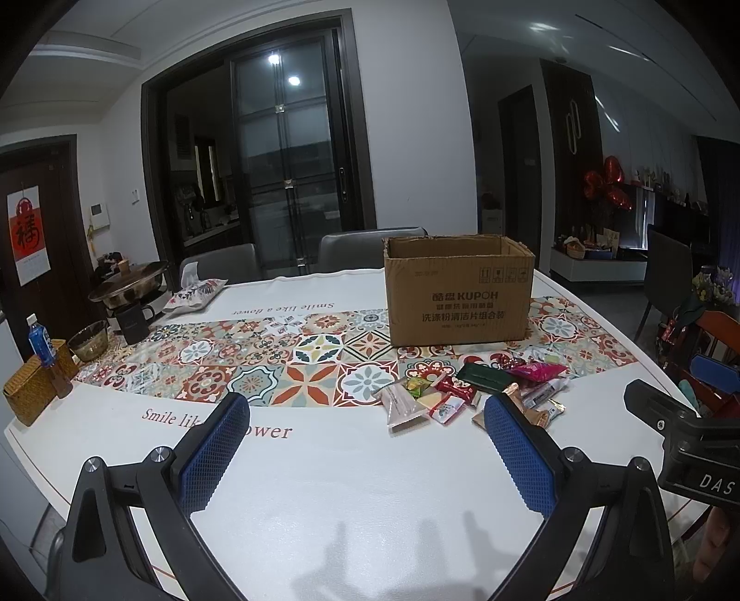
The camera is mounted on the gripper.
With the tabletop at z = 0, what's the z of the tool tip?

Around 0.174m

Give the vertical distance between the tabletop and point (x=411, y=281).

Around 0.116m

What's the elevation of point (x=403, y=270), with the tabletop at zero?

Around 0.134m

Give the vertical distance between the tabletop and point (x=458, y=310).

Around 0.065m

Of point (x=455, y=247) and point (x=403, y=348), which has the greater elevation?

Point (x=455, y=247)

